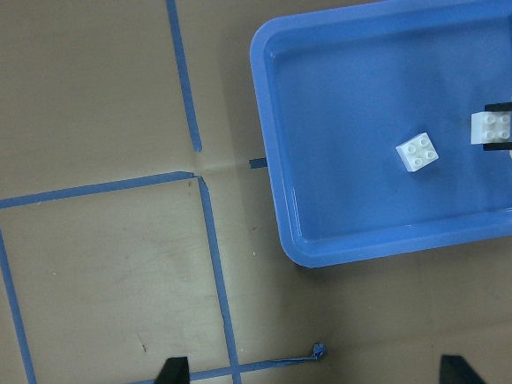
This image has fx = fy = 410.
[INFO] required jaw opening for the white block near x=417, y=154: 0.036 meters
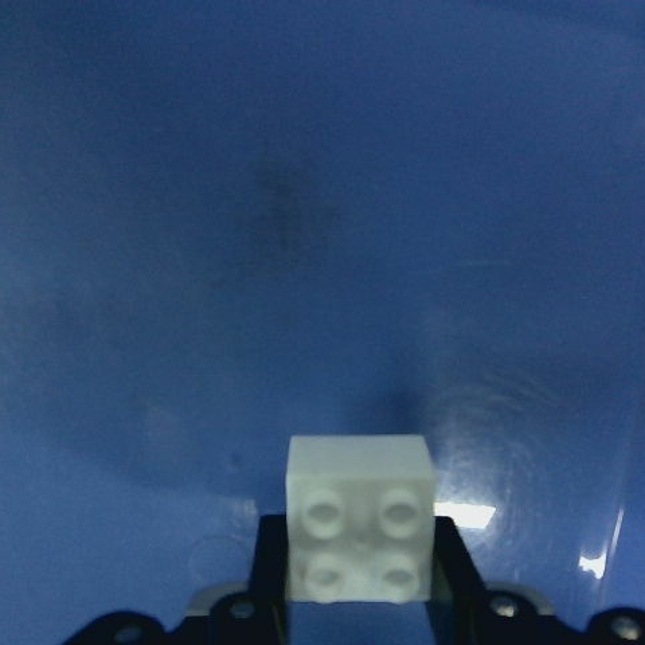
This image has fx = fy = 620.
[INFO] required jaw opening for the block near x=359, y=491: 0.033 meters
